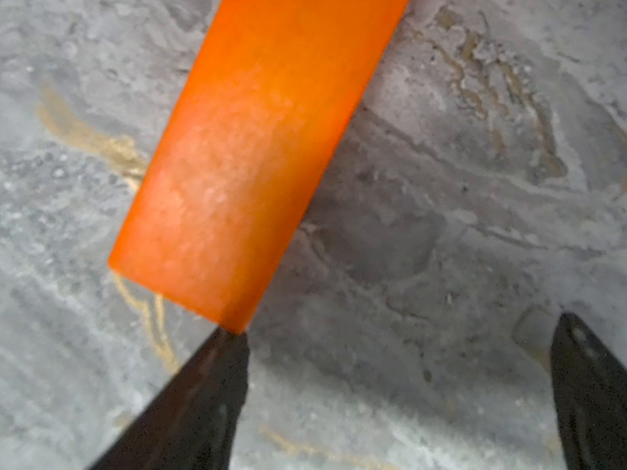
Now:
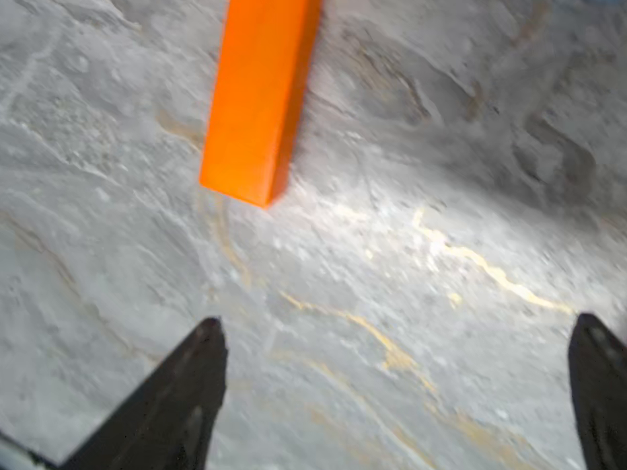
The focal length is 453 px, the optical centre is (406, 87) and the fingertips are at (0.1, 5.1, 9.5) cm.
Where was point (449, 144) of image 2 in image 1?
[589, 219]
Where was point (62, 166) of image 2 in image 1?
out of view
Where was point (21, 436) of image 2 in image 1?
out of view
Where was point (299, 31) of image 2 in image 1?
[392, 3]
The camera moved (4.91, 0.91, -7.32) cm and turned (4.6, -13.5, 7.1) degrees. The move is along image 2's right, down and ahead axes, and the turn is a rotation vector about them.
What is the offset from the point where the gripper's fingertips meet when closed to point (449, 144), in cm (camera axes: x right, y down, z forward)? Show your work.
Same point in image 1: (589, 219)
Lens distortion: small
Without the rotation = (589, 219) rotated by (-4.6, 13.5, -7.1) degrees = (758, 247)
Shift in x = 758 - 449 = 309 px
Pixels from centre = 758 - 406 = 352 px
Depth = (focal length * move right - pixels from centre * move ahead) / shift = (453 * 4.91 - 352 * (-7.32)) / 309 = (2224.23 - (-2576.64)) / 309 = 4800.87 / 309 = 15.5 cm
Right of the camera: about 1.5 cm
Down from the camera: about 1.8 cm
From the fingertips = (right, down, depth) - fingertips = (1.5, 1.8, 15.5) - (0.1, 5.1, 9.5) = (1.4, -3.3, 6.0) cm
Would closing now pinch that exact spot? no
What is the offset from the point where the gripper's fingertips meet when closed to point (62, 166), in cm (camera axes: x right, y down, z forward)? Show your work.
Same point in image 1: out of view, so can't triangulate
Depth by eye: about 19.3 cm
Right of the camera: about -14.7 cm
Down from the camera: about 3.2 cm
From the fingertips = (right, down, depth) - fingertips = (-14.7, 3.2, 19.3) - (0.1, 5.1, 9.5) = (-14.8, -1.9, 9.8) cm
Would closing now pinch that exact spot? no
